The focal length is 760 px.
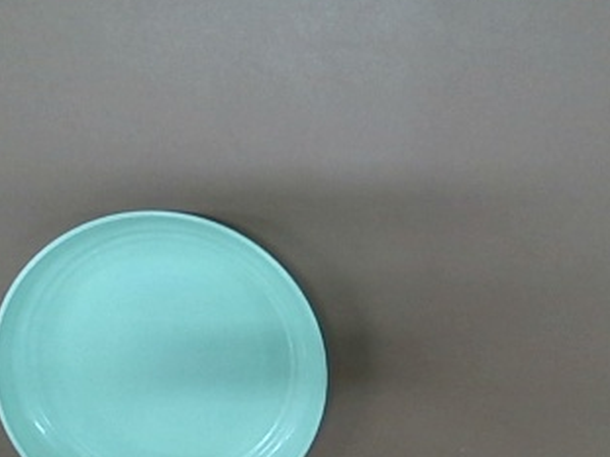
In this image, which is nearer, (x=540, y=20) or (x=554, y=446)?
(x=540, y=20)

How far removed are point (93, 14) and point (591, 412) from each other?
38.4 cm

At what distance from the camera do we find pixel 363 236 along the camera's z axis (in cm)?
45.5

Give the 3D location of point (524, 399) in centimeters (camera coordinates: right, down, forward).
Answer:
(13.7, 10.7, 47.3)

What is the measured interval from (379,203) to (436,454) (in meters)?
0.165

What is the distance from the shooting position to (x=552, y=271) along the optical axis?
459mm

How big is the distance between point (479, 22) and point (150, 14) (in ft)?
0.608

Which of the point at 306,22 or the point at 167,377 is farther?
the point at 167,377

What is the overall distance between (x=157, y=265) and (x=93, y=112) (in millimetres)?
97

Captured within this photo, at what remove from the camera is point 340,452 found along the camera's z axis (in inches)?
18.84

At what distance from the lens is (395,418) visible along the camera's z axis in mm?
475

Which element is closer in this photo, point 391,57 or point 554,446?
point 391,57

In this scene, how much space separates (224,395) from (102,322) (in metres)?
0.086

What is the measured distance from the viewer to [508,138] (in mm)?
445

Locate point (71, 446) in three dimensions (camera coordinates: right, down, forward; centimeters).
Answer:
(-14.5, 13.5, 46.3)

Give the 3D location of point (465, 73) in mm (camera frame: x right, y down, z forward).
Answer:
(91, -88, 439)

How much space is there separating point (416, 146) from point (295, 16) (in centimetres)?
10.1

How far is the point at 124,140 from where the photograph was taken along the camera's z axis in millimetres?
444

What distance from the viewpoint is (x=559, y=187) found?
0.450 metres

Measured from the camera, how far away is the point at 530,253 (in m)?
0.457

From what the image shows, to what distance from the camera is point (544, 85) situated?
17.32 inches
